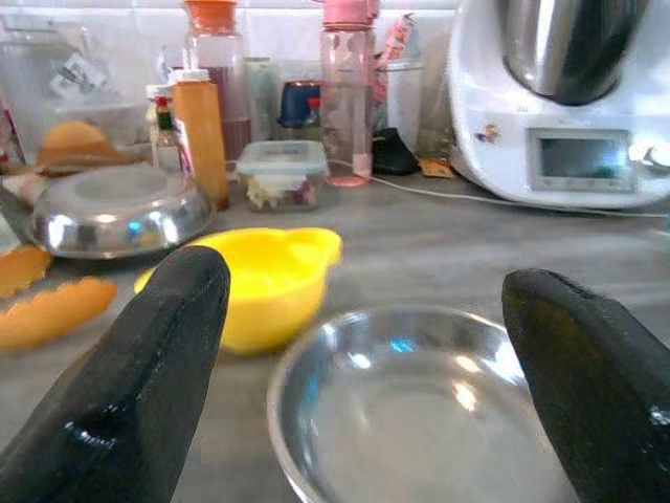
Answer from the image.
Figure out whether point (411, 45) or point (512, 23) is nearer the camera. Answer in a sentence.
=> Of the two, point (512, 23) and point (411, 45), the one nearest the camera is point (512, 23).
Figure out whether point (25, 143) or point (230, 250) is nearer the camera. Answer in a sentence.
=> Of the two, point (230, 250) and point (25, 143), the one nearest the camera is point (230, 250).
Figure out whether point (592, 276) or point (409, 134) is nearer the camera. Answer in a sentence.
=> Of the two, point (409, 134) and point (592, 276), the one nearest the camera is point (592, 276).
